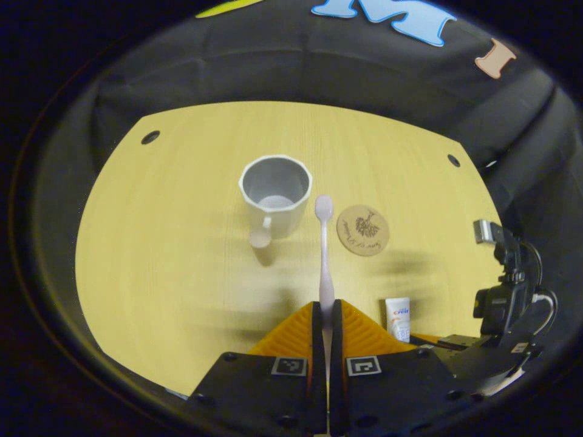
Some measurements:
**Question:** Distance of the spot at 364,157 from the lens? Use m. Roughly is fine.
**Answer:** 0.37 m

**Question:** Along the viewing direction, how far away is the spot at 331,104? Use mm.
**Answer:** 505 mm

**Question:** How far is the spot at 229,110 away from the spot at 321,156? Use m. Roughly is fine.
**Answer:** 0.32 m

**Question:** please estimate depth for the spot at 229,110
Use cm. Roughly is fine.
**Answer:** 43 cm

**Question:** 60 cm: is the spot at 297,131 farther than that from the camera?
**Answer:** no

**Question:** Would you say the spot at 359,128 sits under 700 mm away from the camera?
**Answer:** yes

